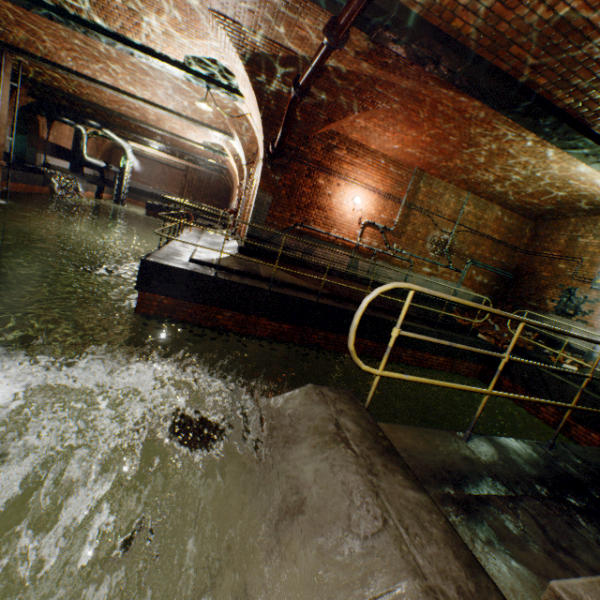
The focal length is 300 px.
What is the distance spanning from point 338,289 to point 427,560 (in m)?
8.08

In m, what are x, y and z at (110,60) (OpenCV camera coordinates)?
(-6.01, -7.59, 9.50)

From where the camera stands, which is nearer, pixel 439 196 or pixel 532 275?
pixel 439 196

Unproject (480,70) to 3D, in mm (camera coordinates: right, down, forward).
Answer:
(2510, -3188, 4172)

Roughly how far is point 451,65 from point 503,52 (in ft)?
2.04

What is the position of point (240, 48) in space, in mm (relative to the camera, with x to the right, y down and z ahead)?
(-1219, -5152, 6141)

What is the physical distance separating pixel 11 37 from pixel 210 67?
318 inches

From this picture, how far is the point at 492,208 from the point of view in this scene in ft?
34.8

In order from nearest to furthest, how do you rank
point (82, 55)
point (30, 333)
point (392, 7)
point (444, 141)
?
point (392, 7) → point (444, 141) → point (82, 55) → point (30, 333)

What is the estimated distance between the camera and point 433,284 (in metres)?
10.9

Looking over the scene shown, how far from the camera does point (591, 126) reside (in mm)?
4828

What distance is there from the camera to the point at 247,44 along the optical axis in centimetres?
603

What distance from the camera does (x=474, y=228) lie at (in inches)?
420

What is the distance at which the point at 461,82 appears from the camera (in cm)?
454

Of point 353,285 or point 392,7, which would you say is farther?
point 353,285

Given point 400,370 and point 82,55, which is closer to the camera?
point 400,370

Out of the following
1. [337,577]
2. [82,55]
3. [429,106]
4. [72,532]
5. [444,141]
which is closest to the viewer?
[337,577]

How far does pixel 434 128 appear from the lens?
7262 millimetres

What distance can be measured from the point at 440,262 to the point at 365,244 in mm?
3161

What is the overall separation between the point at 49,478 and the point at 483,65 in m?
6.42

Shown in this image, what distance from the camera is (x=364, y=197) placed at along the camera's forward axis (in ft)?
30.6

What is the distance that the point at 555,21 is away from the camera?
3473 mm

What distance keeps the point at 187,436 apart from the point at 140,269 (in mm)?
5137
